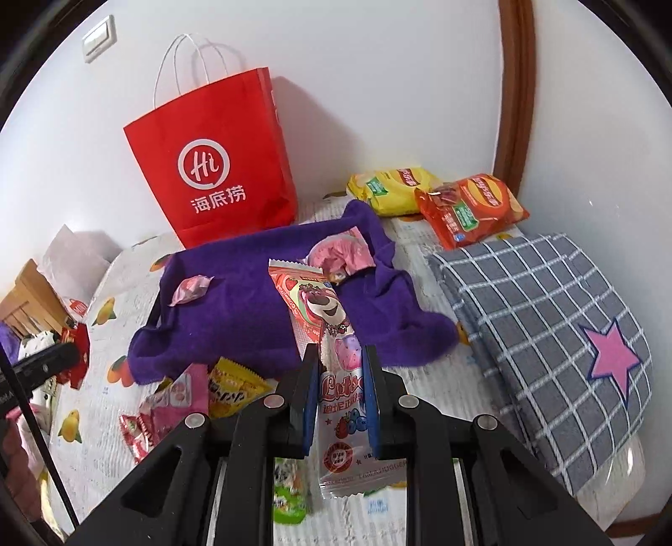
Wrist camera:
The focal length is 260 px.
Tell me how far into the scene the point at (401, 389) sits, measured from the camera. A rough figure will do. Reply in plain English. I'd estimate 85 mm.
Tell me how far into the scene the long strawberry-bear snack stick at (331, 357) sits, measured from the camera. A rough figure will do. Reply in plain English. I'd estimate 106 mm.
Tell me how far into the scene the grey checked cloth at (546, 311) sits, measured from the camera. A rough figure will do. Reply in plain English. I'd estimate 230 mm.
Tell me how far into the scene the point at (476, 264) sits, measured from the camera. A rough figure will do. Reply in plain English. I'd estimate 286 mm.
